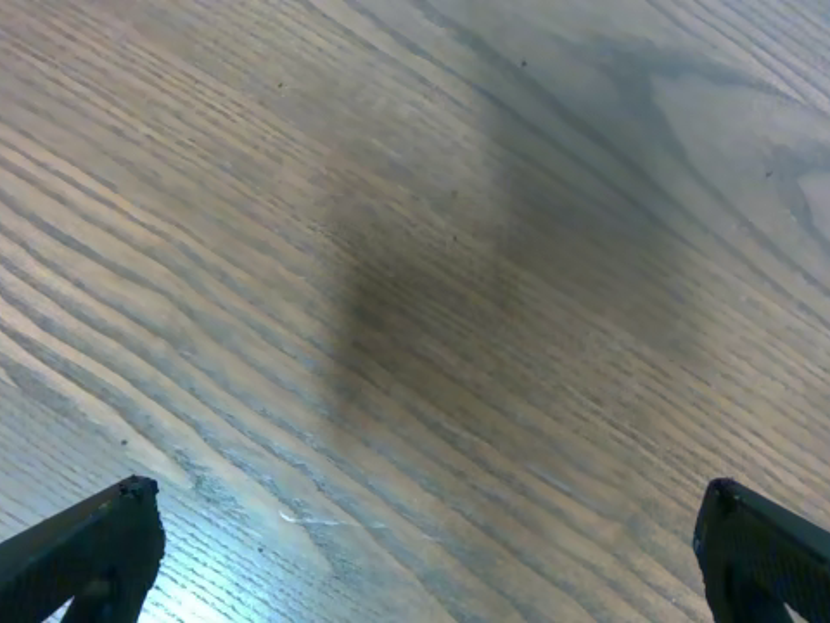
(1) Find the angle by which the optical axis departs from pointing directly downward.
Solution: 12 deg
